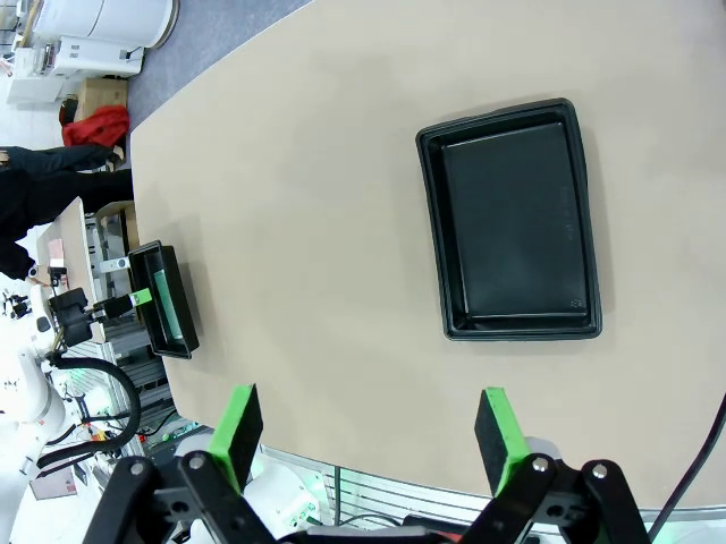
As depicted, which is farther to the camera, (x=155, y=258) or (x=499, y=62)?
(x=155, y=258)

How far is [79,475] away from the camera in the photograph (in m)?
1.99

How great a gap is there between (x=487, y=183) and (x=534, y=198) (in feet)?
0.15

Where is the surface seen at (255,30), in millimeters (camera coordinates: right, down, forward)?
(-487, -1158, 1564)

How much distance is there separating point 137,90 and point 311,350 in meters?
2.65

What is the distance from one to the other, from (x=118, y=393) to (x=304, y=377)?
1397 millimetres

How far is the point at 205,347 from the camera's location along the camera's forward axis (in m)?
0.64

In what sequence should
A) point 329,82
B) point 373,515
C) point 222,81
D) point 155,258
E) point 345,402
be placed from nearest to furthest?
point 329,82
point 345,402
point 222,81
point 155,258
point 373,515

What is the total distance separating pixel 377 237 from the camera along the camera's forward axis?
41.9 cm

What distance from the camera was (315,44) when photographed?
16.40 inches

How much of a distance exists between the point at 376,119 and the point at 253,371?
1.289 feet

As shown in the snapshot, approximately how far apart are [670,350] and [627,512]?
0.926 ft

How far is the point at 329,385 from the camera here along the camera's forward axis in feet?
1.63

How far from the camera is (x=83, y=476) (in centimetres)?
198.3

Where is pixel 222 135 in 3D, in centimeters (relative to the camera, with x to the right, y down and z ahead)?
(-19.8, -21.0, 52.9)

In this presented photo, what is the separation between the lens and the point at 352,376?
47.1 centimetres

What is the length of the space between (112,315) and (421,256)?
1.620 ft

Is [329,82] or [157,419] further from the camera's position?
[157,419]

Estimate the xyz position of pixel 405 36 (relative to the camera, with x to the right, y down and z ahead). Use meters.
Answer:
(0.044, -0.248, 0.356)

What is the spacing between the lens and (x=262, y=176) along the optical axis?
498 mm

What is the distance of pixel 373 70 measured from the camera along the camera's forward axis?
0.38 meters

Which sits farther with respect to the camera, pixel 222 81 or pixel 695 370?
pixel 222 81

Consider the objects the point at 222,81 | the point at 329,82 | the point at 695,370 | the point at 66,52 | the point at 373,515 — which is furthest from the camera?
the point at 66,52
